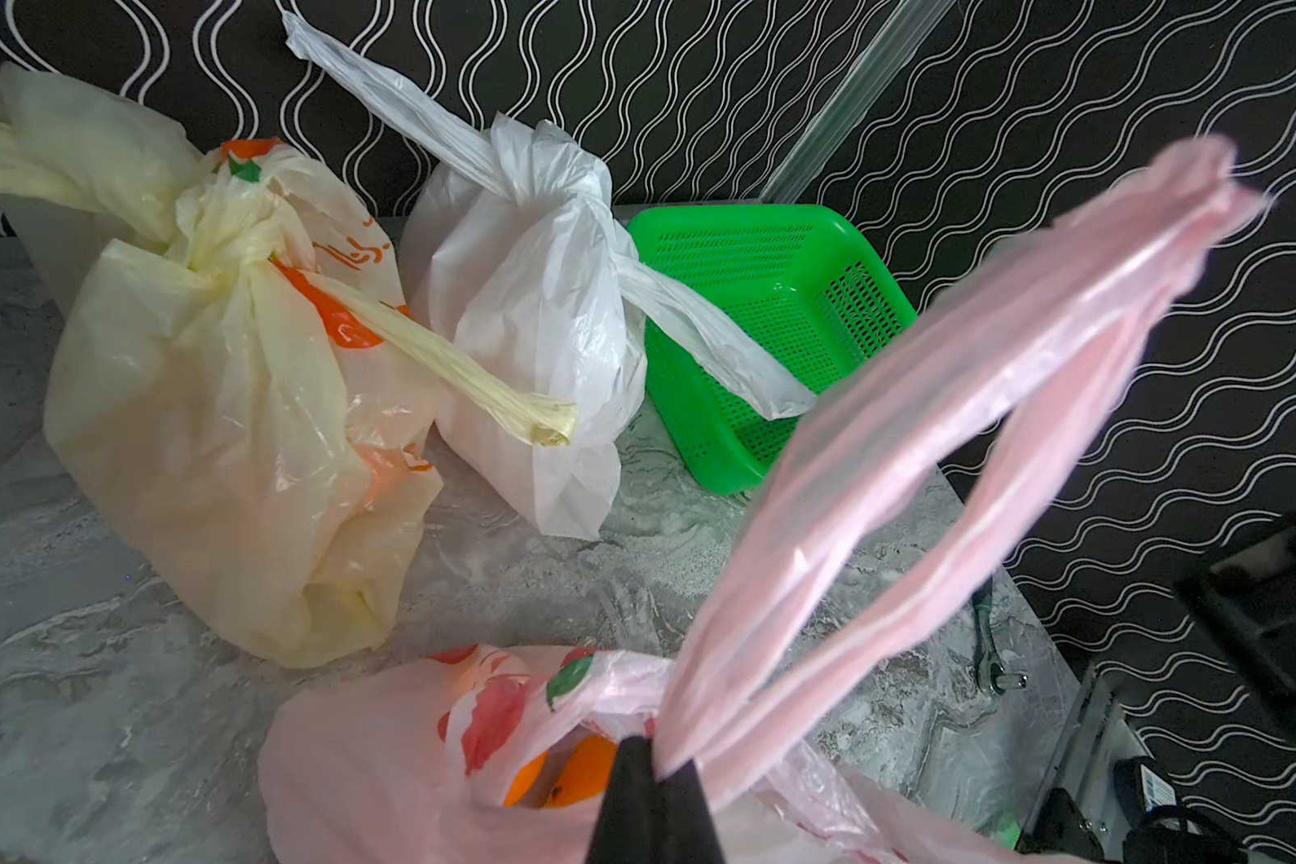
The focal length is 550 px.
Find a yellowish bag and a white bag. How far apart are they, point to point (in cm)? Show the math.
Yellowish bag: at (237, 425), depth ≈ 21.2 cm
White bag: at (525, 276), depth ≈ 29.7 cm
Offset in the image plane ≈ 12.2 cm
Depth offset = 29.7 - 21.2 = 8.5 cm
Straight-line distance = √(offset in the image plane² + depth offset²) = √(12.2² + 8.5²) = 14.9 cm
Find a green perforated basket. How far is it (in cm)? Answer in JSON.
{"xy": [781, 262], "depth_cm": 67.2}
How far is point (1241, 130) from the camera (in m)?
0.49
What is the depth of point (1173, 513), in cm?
60.0
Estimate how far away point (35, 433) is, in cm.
29.2
